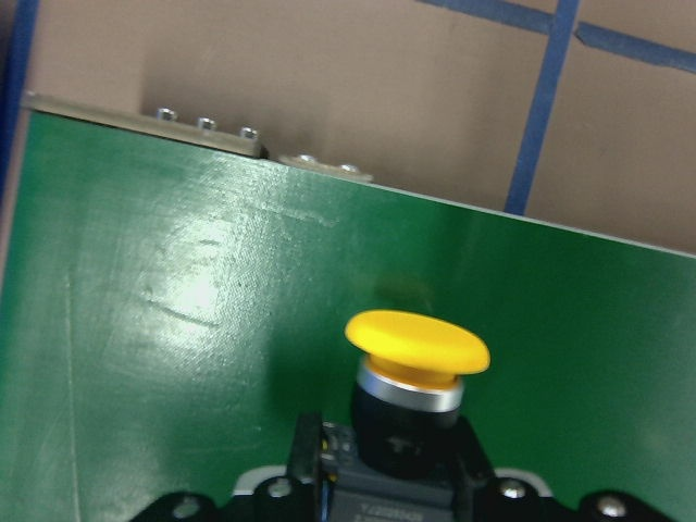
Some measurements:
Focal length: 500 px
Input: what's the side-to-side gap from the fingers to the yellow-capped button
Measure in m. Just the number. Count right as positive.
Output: +0.005
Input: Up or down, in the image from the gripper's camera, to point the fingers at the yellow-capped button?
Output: up
